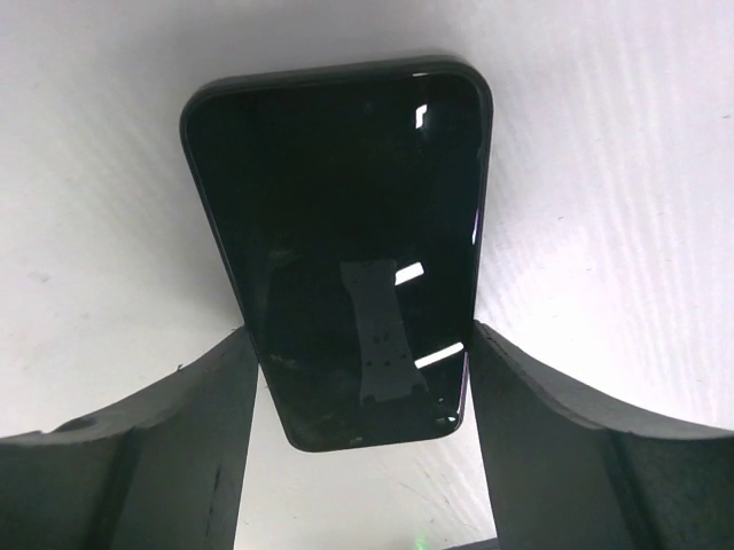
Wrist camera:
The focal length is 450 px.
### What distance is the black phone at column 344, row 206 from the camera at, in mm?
About 114 mm.

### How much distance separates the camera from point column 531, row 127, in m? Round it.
About 0.11 m.

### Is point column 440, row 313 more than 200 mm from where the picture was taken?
No.

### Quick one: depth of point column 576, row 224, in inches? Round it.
About 5 in.

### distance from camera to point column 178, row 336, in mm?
About 155 mm.

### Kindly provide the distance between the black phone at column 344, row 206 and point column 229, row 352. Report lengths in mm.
About 49 mm.

